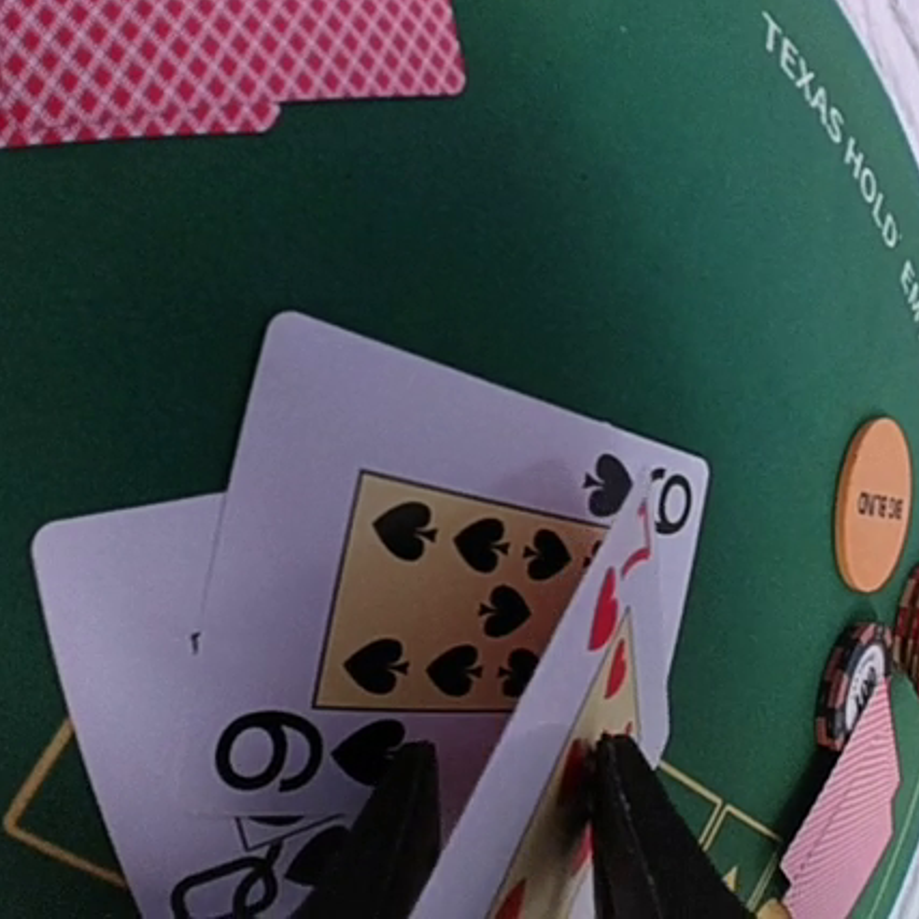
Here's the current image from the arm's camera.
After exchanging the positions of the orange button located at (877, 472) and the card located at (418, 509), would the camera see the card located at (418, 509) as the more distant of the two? Yes.
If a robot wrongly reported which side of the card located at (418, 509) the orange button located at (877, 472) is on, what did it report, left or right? Left.
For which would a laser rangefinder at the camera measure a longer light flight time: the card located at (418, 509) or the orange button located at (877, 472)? The orange button.
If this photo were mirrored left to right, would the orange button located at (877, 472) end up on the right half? No.
